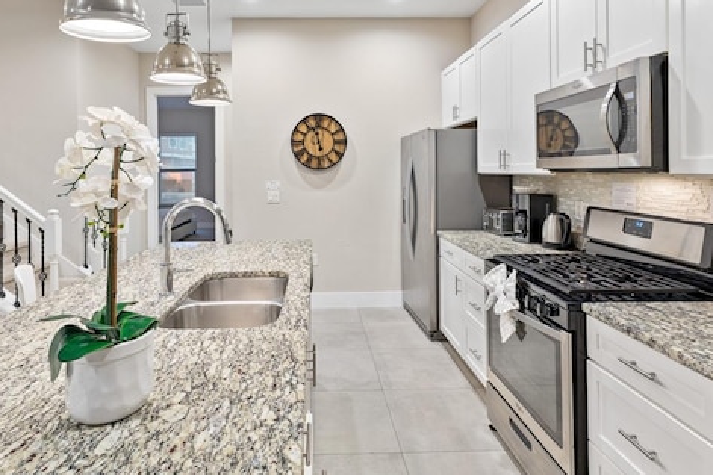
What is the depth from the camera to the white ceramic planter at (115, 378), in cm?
85.3
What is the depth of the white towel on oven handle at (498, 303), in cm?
211.5
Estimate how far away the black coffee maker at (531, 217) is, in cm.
306.8
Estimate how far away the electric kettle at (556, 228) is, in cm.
276.2
